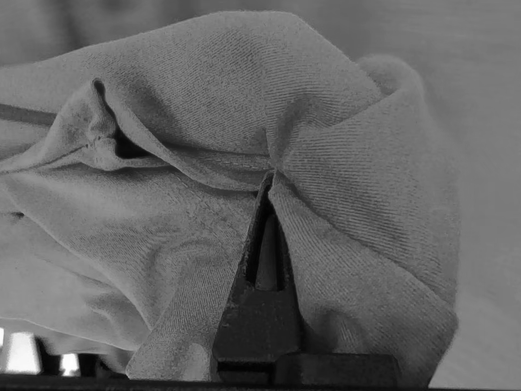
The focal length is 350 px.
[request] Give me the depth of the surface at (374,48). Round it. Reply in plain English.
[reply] 0.14m from the camera.
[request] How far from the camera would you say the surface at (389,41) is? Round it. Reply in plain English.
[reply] Depth: 0.14m.
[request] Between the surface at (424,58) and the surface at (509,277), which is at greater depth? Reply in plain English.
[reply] The more distant is the surface at (509,277).
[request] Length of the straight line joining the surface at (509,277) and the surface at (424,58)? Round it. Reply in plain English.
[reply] It's about 0.12m.
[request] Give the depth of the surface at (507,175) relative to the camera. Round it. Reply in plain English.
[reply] It's 0.14m away.
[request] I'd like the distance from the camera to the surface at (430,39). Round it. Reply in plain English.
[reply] 0.14m or so.
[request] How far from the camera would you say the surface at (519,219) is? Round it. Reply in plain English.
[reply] Maybe 0.16m.
